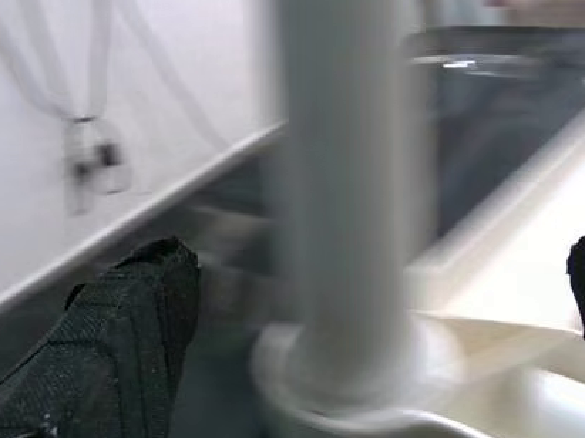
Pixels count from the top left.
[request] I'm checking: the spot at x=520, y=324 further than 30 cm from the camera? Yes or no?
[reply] No
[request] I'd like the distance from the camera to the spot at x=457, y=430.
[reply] 14.2 cm
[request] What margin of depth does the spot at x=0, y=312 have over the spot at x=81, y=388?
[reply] 19.7 cm
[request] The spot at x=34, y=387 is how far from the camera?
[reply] 6.5 cm
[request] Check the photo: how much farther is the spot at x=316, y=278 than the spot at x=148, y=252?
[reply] 3.5 cm
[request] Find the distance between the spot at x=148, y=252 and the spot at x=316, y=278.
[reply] 4.7 cm
